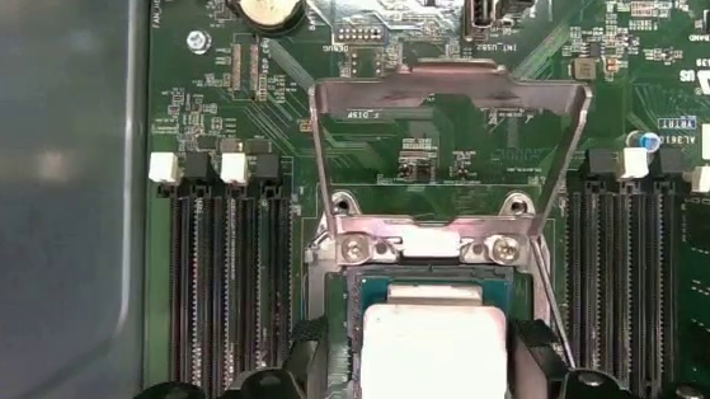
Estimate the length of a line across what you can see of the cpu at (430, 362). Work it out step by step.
True size: about 4.2 cm
Opposite edges: (360, 362), (507, 362)
Apparent size = 507 - 360 = 147 px
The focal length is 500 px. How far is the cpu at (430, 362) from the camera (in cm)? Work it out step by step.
Distance = focal length * true size / apparent size = 500 * 4.2 / 147 = 14.3 cm
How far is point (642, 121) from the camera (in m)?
0.162
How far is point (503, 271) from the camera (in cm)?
15.5
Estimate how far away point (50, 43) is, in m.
0.119
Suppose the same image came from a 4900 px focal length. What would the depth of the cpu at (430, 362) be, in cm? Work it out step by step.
Distance = focal length * true size / apparent size = 4900 * 4.2 / 147 = 140.0 cm
